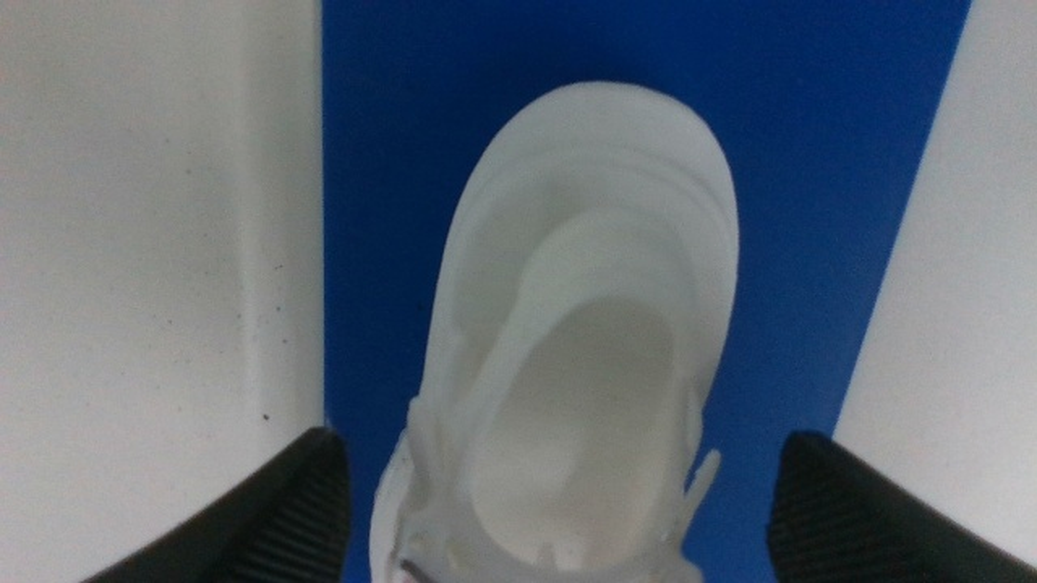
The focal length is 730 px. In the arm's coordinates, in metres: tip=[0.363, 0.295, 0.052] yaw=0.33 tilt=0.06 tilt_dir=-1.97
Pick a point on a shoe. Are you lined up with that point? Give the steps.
Shoe: pixel (567, 326)
Going straight down, the gripper lands at: (552, 427)
Error right in the image ≈ 0.003 m
Error up in the image ≈ 0.020 m
Image right, in the arm's axes = (cos(yaw), sin(yaw)) = (cos(0.33), sin(0.33)) = (0.946, 0.324)
Image up, in the arm's axes = (-sin(yaw), cos(yaw)) = (-0.324, 0.946)
Move = error right × image right + error up × image up = 0.003 × (0.946, 0.324) + 0.020 × (-0.324, 0.946) = (-0.004, 0.020) m
New position = tip + move = (0.363, 0.295) + (-0.004, 0.020) = (0.359, 0.315) m
Length of the move = √((-0.004)² + 0.020²) = 0.02040 m
Lined up (within 0.02 m)? 0.02040 ≥ 0.02, so no
